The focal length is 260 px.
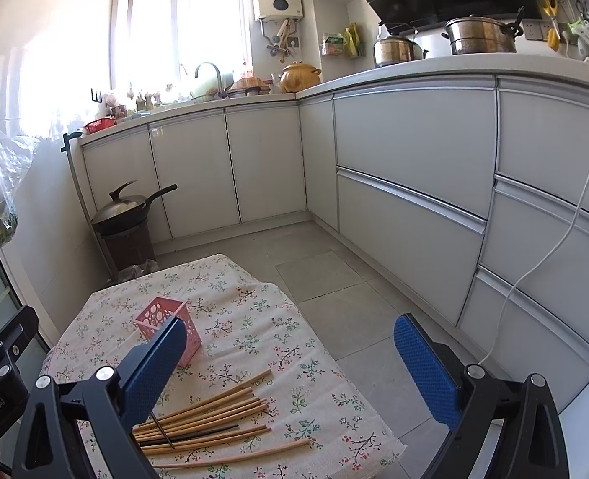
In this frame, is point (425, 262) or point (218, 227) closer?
point (425, 262)

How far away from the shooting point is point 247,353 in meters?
0.41

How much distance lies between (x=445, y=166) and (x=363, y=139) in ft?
1.21

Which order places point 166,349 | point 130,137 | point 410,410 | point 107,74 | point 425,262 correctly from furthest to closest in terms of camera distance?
point 107,74 > point 130,137 > point 425,262 > point 410,410 > point 166,349

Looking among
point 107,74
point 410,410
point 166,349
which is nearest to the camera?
point 166,349

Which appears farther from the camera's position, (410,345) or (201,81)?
(201,81)

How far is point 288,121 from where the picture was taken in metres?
1.30

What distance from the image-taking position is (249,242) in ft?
4.69

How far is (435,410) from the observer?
66mm

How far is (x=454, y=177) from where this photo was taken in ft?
1.71

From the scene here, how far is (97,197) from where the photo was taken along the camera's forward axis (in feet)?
3.50

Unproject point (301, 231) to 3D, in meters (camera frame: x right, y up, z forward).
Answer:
(0.040, 0.047, 1.485)

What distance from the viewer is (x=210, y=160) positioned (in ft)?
4.08

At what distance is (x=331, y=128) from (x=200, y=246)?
3.114 feet

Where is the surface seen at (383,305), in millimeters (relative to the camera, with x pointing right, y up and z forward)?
(317, -233, 854)

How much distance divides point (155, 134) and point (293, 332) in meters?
1.17

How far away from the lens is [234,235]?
1472mm

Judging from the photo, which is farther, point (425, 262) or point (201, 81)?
point (201, 81)

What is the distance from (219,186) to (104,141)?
69.9 centimetres

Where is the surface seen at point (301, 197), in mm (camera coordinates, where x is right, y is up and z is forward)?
(43, 249, 1514)

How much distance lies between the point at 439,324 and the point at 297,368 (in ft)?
1.88

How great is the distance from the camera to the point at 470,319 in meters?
0.54

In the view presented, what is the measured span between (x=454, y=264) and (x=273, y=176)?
1063 millimetres
